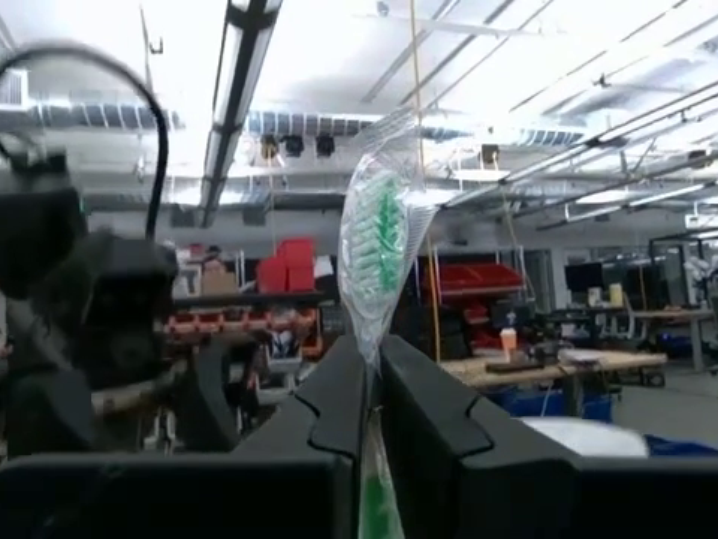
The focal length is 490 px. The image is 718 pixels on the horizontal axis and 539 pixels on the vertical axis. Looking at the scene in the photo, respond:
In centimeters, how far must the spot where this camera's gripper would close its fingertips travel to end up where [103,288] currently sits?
19.2

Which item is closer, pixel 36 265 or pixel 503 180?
pixel 36 265

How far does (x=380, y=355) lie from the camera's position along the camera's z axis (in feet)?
0.31

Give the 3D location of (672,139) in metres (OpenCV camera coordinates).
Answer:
(3.181, -1.321, 5.182)

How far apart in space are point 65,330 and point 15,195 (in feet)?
0.26

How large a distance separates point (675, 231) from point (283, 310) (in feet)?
17.78

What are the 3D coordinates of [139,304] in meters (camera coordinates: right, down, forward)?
(-0.125, 0.020, 0.266)

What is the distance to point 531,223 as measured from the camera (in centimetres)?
547.5

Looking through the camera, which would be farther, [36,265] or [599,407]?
[599,407]

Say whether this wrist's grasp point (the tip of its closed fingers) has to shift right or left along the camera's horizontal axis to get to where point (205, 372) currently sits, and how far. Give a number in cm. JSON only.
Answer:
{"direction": "left", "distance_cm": 9.0}

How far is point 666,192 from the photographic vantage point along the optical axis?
18.961 ft

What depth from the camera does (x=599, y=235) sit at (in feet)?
18.51

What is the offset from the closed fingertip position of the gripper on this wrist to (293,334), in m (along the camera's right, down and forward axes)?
(-0.294, 0.268, 2.011)

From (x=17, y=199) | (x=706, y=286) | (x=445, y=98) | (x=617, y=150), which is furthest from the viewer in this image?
(x=706, y=286)

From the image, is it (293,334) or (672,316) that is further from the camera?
(672,316)

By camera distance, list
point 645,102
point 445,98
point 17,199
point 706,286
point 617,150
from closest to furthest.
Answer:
point 17,199 < point 445,98 < point 645,102 < point 617,150 < point 706,286

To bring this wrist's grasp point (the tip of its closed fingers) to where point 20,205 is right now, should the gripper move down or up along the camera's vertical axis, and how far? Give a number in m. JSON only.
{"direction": "up", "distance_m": 0.055}

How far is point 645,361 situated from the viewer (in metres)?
2.62

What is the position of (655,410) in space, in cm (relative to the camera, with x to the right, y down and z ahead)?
(239.8, 115.0, 410.1)

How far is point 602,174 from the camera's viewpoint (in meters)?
5.57

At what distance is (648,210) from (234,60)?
5264 mm

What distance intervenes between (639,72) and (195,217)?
4.18 m

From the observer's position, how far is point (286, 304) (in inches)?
83.97

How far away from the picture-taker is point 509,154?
513.1 cm

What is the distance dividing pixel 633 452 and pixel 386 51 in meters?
3.60

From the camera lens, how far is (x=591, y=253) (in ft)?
18.29

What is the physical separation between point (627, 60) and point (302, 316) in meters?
3.52
